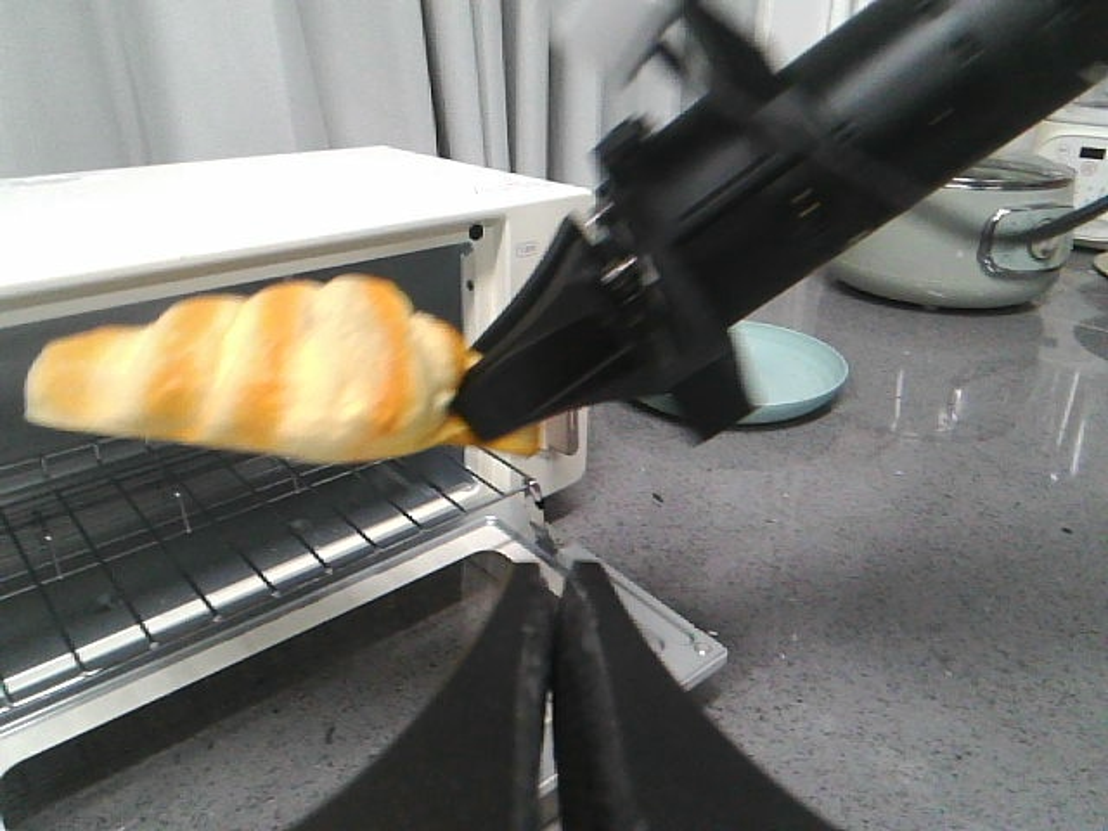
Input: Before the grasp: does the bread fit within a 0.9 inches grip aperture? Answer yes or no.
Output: no
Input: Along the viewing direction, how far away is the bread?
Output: approx. 9.2 inches
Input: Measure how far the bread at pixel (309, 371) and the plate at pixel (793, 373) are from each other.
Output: approx. 21.4 inches
